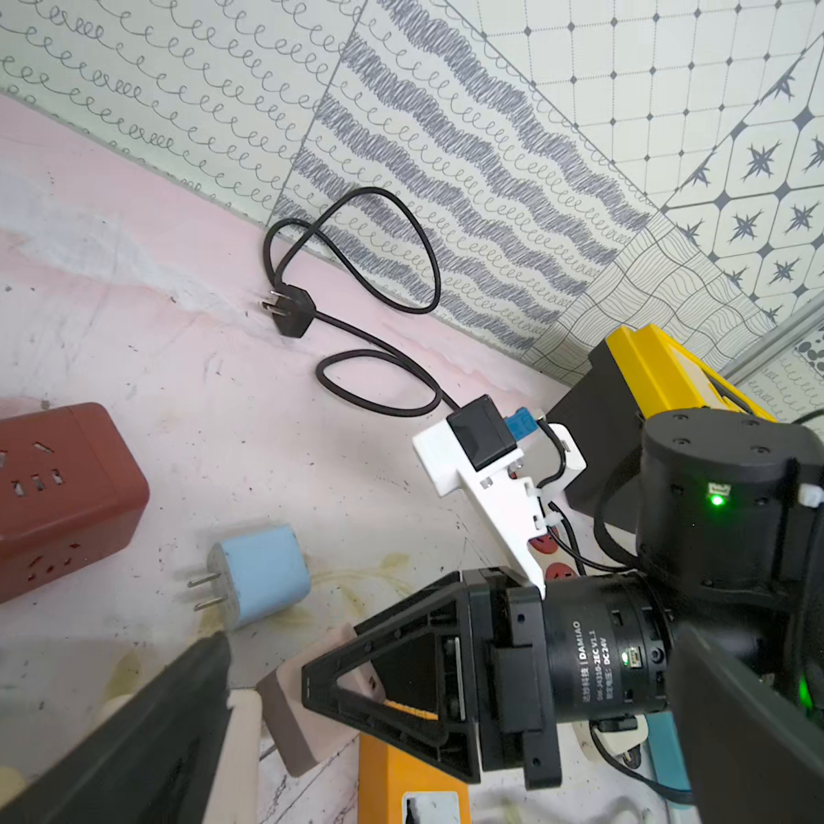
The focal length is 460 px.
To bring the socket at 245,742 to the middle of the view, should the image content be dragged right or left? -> right
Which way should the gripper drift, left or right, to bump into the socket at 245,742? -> left
